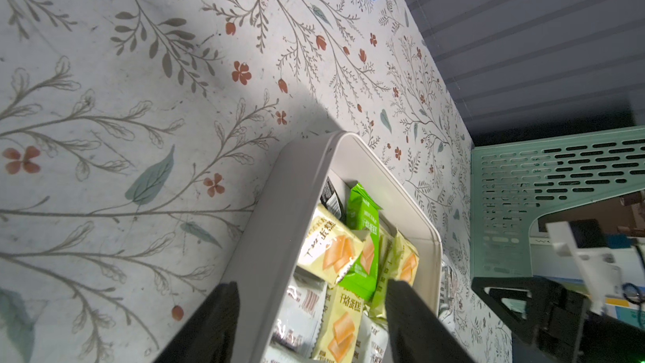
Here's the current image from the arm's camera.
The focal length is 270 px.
Question: What's the along-axis gap between the gripper tips and the storage box at 260,265?
Answer: about 4.2 centimeters

Question: Looking down from my wrist, is the pale yellow packet at 331,249 off to my left? Yes or no?
Answer: no

Question: Is the pointing axis of your fingers within 3.2 centimeters of the storage box at 260,265? Yes or no?
Answer: no

Question: does the gripper's pointing line pass within 4.6 centimeters of the green packet at 362,216
Yes or no?
Answer: no

Question: How far forward until the jaws are level with the green packet at 362,216?
Answer: about 12.5 centimeters

Question: Distance the end effector must still advance to draw even with the pale yellow packet at 331,249?
Answer: about 7.8 centimeters

